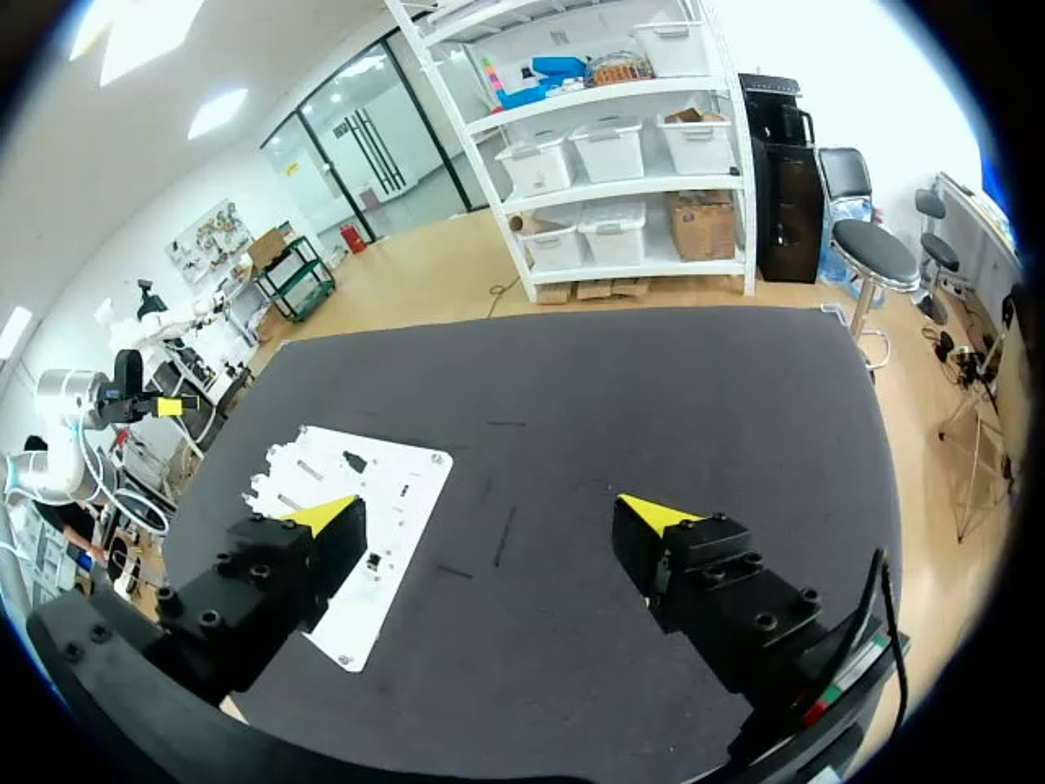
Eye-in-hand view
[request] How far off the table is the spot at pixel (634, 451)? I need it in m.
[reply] 0.000
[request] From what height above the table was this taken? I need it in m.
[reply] 0.280
